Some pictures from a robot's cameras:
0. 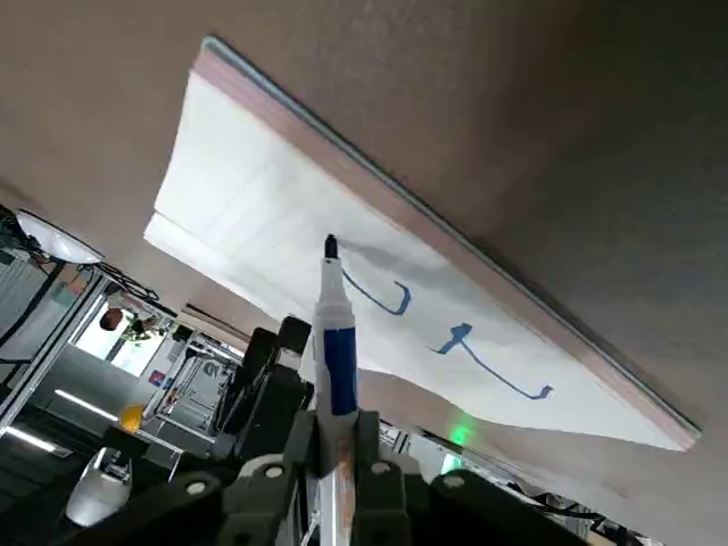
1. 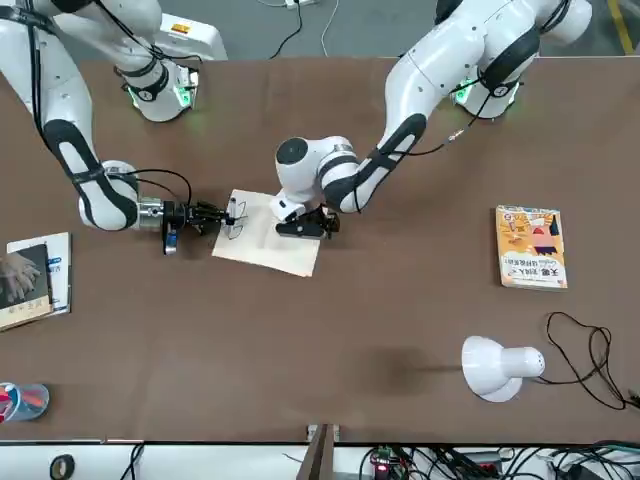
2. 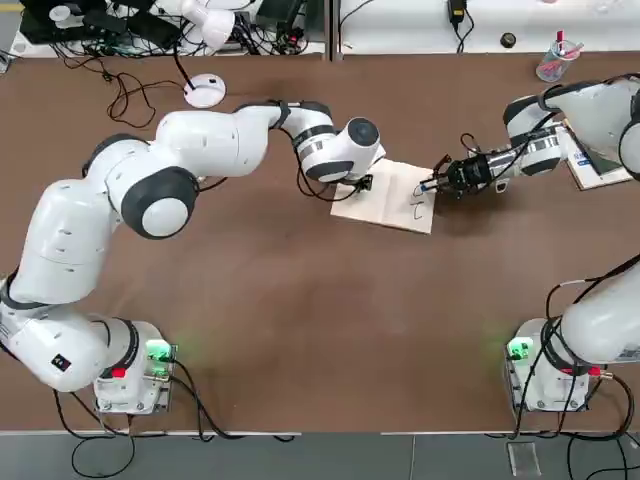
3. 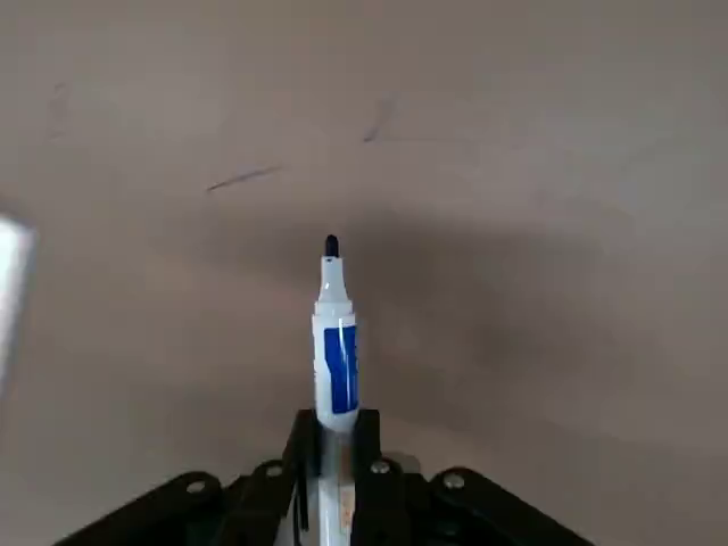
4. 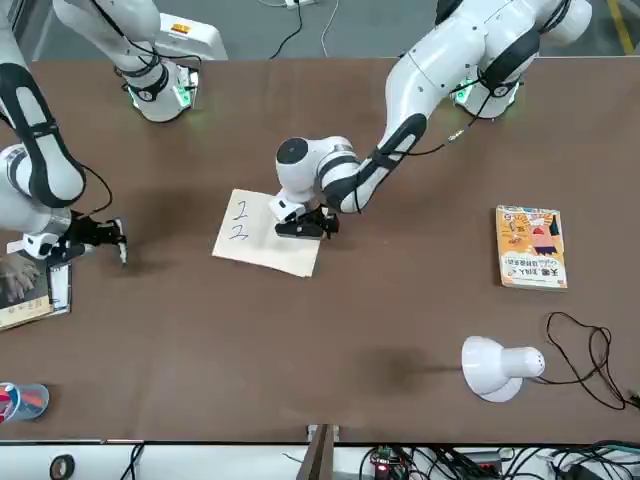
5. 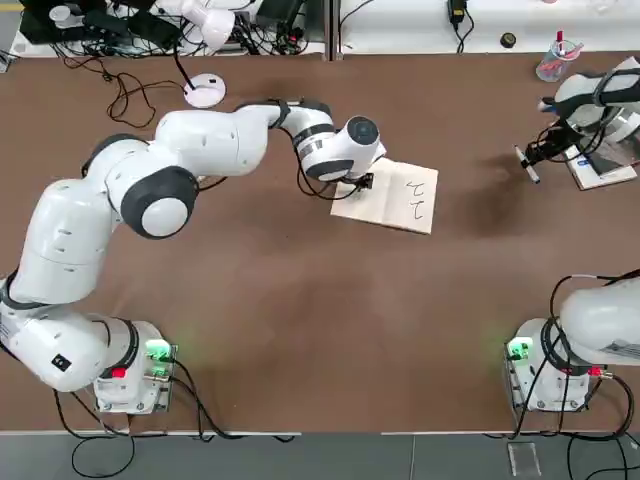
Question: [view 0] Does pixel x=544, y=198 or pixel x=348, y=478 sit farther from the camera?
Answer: That's pixel x=348, y=478.

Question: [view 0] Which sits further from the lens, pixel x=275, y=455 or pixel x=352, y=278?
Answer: Farther: pixel x=352, y=278

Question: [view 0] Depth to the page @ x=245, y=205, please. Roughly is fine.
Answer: Its depth is about 15 centimetres.

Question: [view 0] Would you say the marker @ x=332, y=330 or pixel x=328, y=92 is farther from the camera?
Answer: The marker @ x=332, y=330, I'd say.

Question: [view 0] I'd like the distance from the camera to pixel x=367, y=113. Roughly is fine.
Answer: It's 9 centimetres away.

